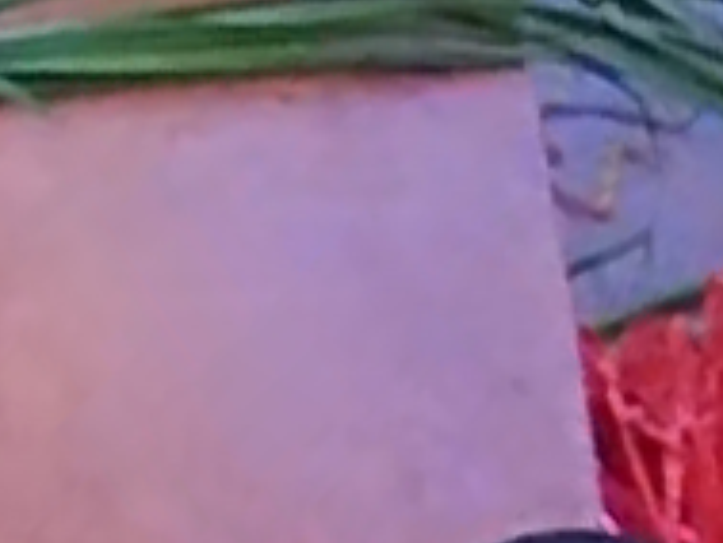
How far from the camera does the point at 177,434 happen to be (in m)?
0.666

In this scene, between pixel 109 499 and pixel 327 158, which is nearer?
pixel 109 499

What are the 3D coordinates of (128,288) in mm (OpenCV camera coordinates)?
(-68, 5, 695)

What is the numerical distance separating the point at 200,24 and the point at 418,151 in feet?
0.274

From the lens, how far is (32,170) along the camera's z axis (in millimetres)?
719

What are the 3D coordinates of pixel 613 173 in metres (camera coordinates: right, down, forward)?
(0.133, -0.051, 1.225)

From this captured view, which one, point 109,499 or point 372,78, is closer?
point 109,499

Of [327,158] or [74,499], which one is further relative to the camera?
[327,158]

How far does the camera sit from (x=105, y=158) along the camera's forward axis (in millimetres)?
725

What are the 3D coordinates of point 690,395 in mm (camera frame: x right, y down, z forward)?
(144, 55, 1019)

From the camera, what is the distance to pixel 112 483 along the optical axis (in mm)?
651

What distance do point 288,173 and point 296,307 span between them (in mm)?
52

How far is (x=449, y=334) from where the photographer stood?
690 millimetres

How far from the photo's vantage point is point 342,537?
0.638m

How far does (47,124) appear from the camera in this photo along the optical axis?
73.1cm

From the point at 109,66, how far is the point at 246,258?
0.086 meters

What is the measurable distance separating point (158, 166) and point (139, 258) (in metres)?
0.035

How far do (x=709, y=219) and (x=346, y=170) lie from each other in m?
0.521

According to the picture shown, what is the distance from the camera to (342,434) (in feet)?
2.181

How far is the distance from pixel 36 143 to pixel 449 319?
5.47 inches

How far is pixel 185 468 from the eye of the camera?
66.0 centimetres
